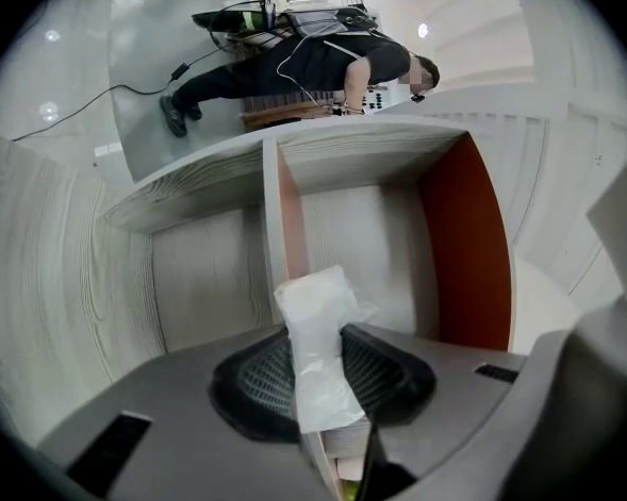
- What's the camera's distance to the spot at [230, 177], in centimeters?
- It's roughly 15.6 cm from the lens.
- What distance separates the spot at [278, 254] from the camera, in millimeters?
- Its depth is about 107 mm.
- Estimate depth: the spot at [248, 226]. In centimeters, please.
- The spot at [248, 226] sits about 24.4 cm away.
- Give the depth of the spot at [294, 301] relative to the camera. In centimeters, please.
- 8.4 cm, roughly.
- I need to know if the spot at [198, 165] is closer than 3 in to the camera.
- no
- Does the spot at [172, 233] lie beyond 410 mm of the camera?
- no
